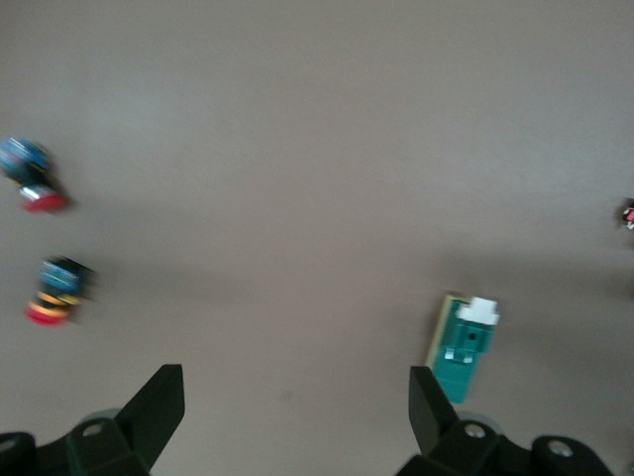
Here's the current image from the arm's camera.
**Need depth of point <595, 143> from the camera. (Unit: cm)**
42.9 cm

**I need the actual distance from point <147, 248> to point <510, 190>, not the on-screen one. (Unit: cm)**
43.0 cm

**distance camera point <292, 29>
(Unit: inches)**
16.4 in

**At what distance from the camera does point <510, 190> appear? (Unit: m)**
0.438 m

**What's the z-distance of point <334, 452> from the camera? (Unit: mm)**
491 mm

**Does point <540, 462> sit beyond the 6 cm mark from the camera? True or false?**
True

